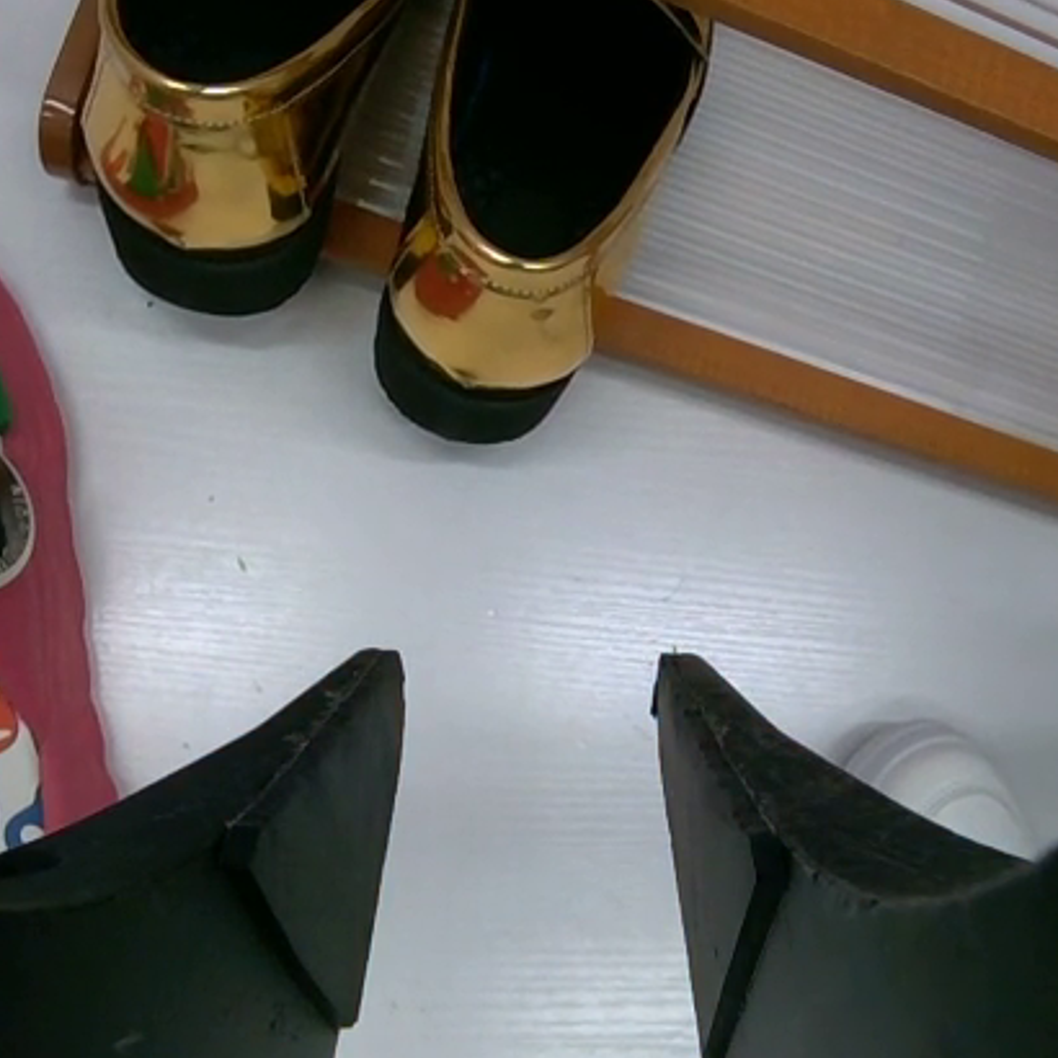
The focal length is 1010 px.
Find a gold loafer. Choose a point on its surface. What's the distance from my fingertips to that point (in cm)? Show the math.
Where the fingertips would meet: at (527, 672), depth ≈ 14.9 cm
Gold loafer: at (568, 83), depth ≈ 30.0 cm
Ahead = object depth − fingertip depth = 30.0 − 14.9 = 15.1 cm
Right of the fingertips ≈ 0.6 cm
Down from the fingertips ≈ -15.9 cm
Straight-line distance = √(ahead² + right² + down²) = √(15.1² + 0.6² + (-15.9)²) = 21.9 cm
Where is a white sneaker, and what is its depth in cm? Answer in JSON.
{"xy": [925, 765], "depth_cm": 36.7}
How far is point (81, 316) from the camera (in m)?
0.356
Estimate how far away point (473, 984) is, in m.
0.359
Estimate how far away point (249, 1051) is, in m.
0.082
